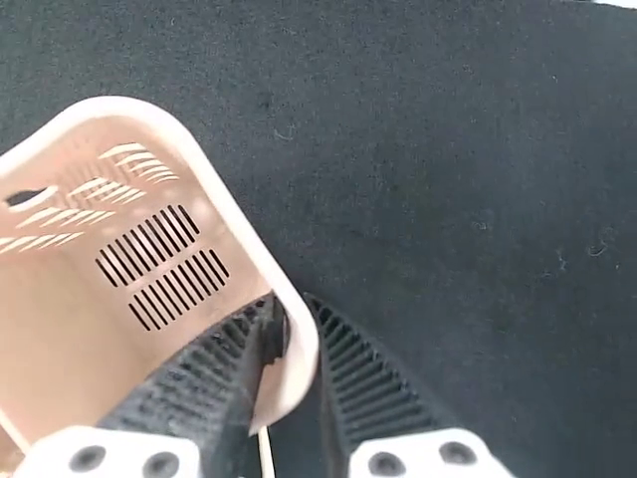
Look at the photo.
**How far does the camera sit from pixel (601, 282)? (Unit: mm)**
About 231 millimeters from the camera.

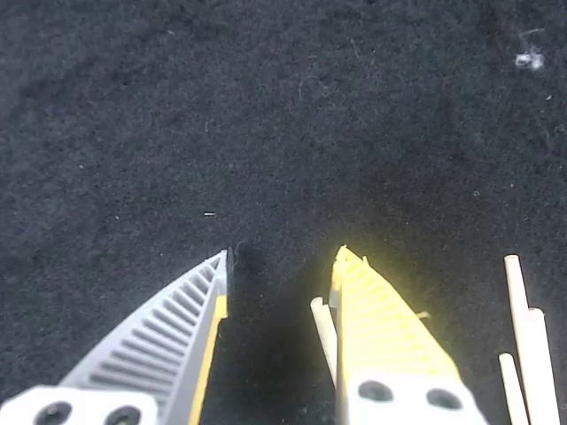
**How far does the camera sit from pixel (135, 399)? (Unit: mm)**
About 64 millimeters from the camera.

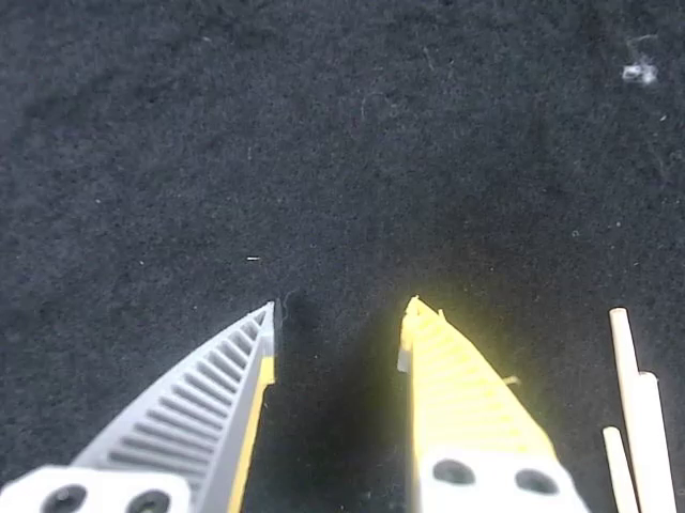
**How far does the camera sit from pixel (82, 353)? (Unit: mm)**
About 123 millimeters from the camera.

